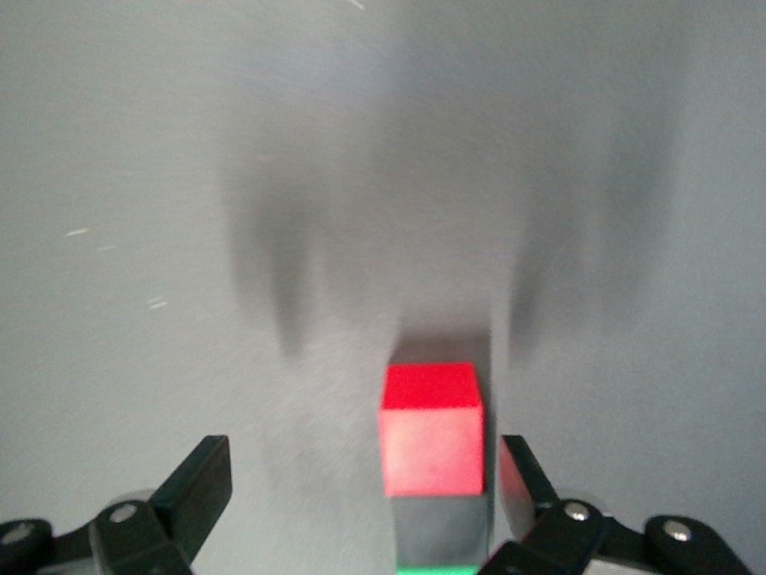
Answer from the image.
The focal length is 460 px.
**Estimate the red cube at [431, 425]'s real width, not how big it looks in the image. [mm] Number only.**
34

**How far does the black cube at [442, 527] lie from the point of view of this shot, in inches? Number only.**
8.2

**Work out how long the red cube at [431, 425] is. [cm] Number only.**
5.0

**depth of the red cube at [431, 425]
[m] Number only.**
0.152

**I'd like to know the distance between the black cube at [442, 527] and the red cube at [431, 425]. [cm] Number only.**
8.4

